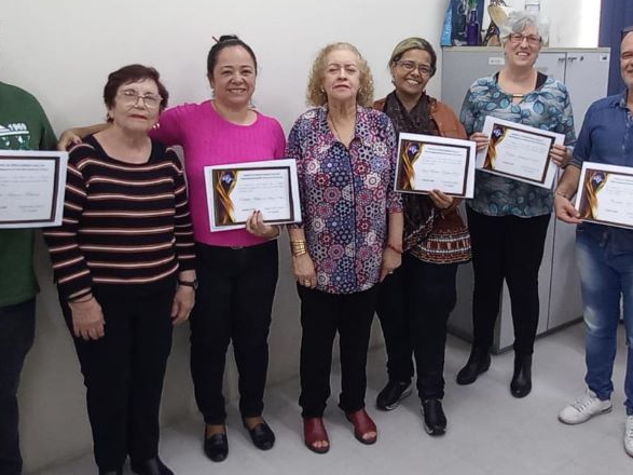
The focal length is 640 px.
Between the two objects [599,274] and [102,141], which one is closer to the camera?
[102,141]

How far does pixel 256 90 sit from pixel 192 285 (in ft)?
2.96

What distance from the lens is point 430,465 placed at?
235 cm

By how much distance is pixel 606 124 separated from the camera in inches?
90.3

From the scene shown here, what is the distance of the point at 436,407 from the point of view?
257 centimetres

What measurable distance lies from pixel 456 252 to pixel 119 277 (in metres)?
1.26

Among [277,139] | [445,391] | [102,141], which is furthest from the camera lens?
[445,391]

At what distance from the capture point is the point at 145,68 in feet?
6.21

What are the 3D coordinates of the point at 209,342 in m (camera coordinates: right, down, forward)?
(-0.38, 0.37, 2.24)

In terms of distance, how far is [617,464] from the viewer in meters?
2.37

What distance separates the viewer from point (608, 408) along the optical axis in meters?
2.69

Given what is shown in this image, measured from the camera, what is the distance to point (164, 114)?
2.14m

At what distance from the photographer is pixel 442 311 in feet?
8.30

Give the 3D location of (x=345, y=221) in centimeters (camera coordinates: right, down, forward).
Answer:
(9, -5, 211)

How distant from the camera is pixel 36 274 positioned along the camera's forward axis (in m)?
2.05

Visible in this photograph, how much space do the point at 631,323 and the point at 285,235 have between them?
138 centimetres

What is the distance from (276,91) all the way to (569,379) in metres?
1.87

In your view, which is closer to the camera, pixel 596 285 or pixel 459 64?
pixel 596 285

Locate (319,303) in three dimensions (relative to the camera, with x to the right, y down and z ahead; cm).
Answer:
(1, 24, 227)

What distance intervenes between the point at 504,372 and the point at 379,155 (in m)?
1.45

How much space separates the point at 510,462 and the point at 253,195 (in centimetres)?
136

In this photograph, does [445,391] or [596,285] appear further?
[445,391]

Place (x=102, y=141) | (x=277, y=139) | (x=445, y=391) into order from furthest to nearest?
1. (x=445, y=391)
2. (x=277, y=139)
3. (x=102, y=141)
